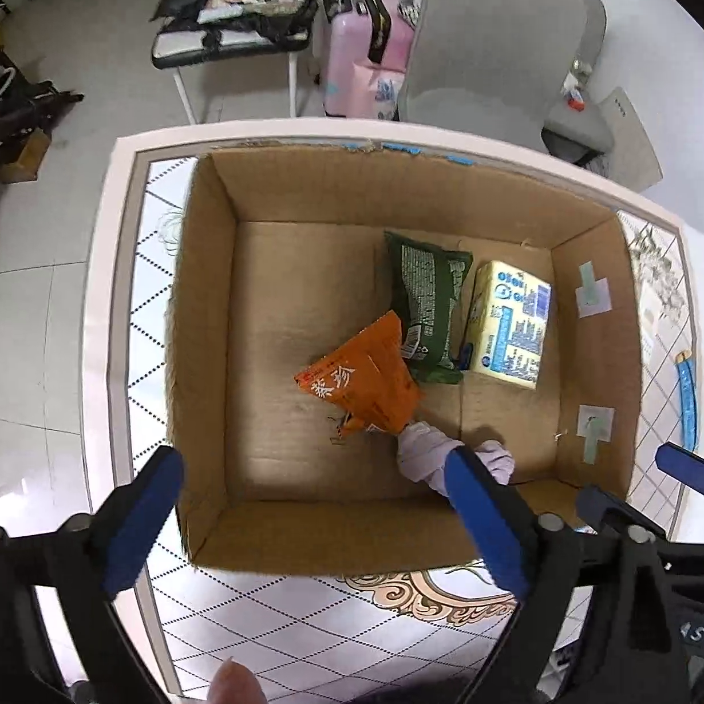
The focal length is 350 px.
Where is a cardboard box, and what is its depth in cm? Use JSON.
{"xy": [281, 271], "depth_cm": 28.7}
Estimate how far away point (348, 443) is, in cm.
28.0
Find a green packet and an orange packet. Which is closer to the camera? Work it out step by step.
Green packet: pixel (428, 273), depth ~ 25.7 cm
Orange packet: pixel (364, 376), depth ~ 23.2 cm
Compare the depths: 23.2 < 25.7
Answer: orange packet
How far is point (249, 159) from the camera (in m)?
0.198
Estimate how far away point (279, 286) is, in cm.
28.6
